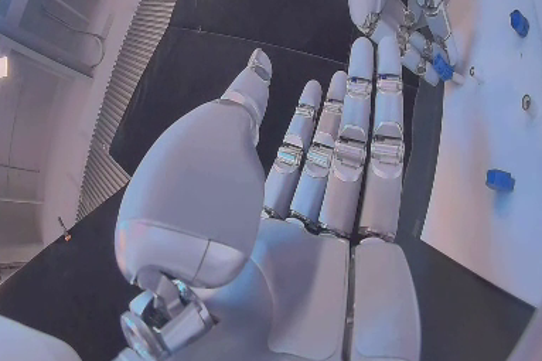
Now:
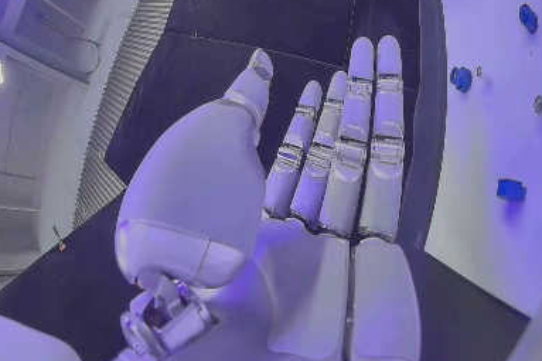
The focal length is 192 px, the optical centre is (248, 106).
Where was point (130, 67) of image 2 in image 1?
[135, 61]
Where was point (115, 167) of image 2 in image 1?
[119, 160]
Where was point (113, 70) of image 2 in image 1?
[118, 63]
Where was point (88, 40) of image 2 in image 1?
[92, 34]
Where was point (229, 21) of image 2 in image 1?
[233, 17]
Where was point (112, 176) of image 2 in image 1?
[116, 168]
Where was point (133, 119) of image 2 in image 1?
[138, 112]
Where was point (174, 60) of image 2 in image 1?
[179, 54]
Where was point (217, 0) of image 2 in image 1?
out of view
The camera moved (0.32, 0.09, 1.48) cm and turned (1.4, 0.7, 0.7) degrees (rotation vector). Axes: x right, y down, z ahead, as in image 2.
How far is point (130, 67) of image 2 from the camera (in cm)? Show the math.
Same point in image 1: (135, 61)
Lens distortion: too large to triangulate
Depth ≈ 118.9 cm
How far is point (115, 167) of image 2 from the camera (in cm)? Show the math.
Same point in image 1: (119, 160)
Lens distortion: too large to triangulate
Depth ≈ 87.4 cm
